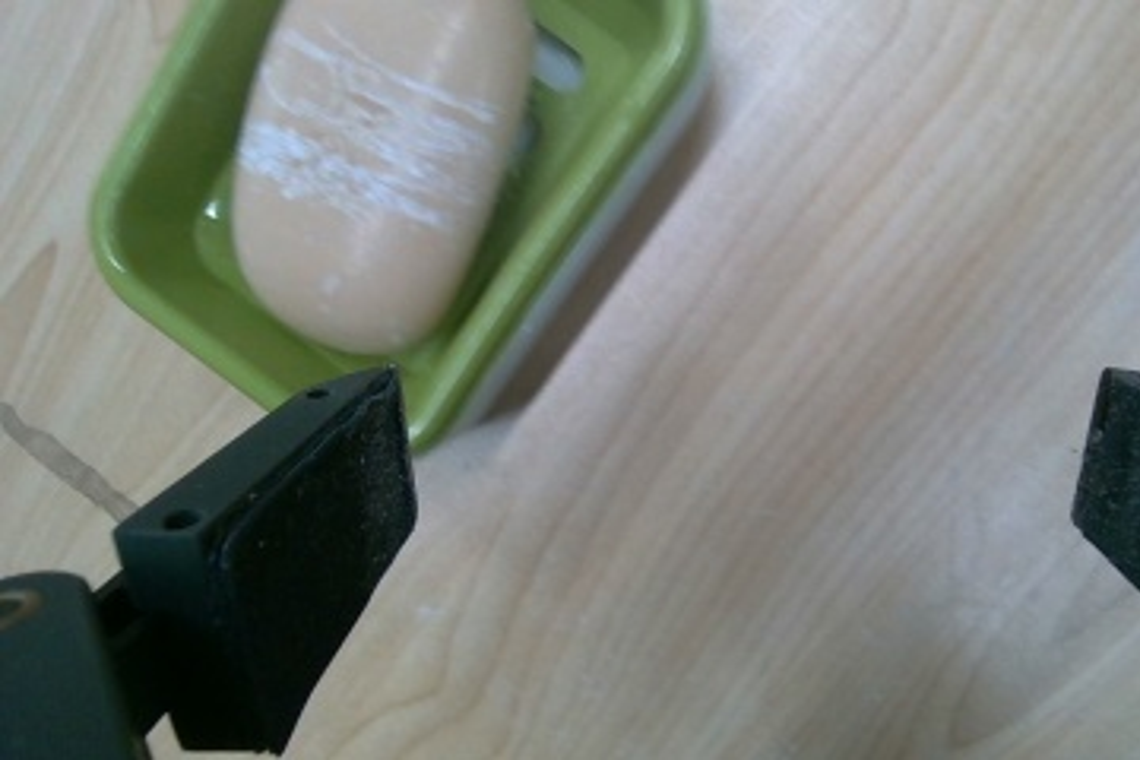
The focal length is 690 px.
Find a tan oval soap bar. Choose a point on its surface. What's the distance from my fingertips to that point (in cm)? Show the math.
Where the fingertips would meet: pixel (733, 419), depth ≈ 11.2 cm
Tan oval soap bar: pixel (394, 77), depth ≈ 13.4 cm
Forward = object depth − fingertip depth = 13.4 − 11.2 = 2.2 cm
Right of the fingertips ≈ -6.5 cm
Down from the fingertips ≈ -6.6 cm
Straight-line distance = √(forward² + right² + down²) = √(2.2² + (-6.5)² + (-6.6)²) = 9.5 cm
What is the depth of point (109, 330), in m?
0.191
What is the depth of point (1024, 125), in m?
0.159
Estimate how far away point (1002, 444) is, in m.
0.169
